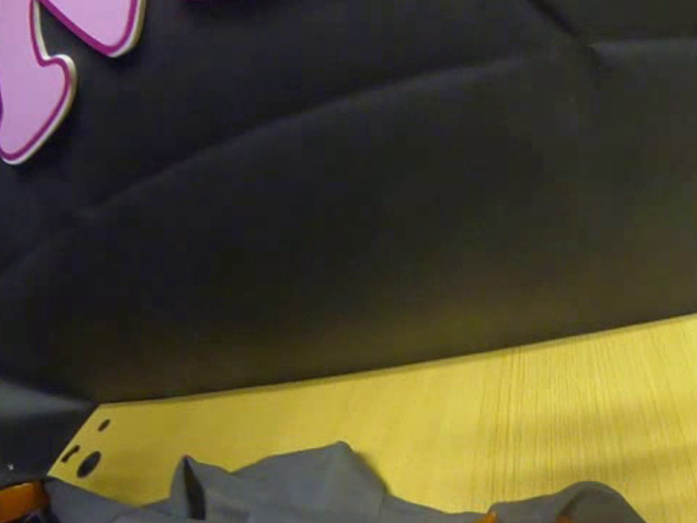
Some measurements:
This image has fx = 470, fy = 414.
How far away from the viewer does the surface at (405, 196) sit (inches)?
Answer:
9.8
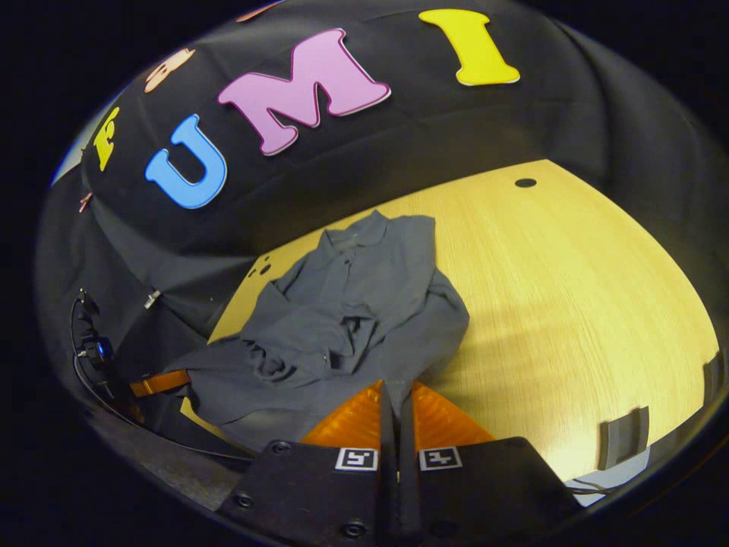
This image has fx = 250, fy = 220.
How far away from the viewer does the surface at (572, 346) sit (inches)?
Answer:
7.2
